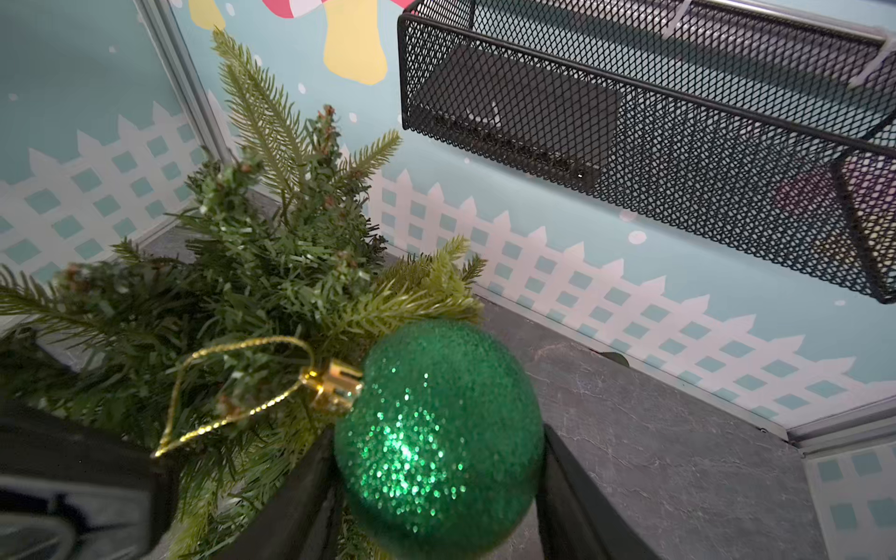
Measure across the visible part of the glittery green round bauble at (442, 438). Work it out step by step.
True span ≈ 5.2 cm
Edge pixels: (335, 441), (542, 437)
Span in pixels = sqrt((542 - 335)^2 + (441 - 437)^2) = 207 px
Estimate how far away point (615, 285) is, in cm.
50.2
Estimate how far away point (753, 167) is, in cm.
18.8
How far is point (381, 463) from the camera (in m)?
0.071
